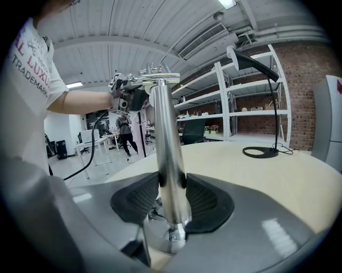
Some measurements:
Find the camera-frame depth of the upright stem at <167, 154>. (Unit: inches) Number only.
3.9

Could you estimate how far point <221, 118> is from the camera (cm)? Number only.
171.3

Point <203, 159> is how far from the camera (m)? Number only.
0.362

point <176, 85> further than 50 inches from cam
Yes

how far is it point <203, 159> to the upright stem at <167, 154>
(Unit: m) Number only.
0.320

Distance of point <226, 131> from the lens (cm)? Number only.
113.2

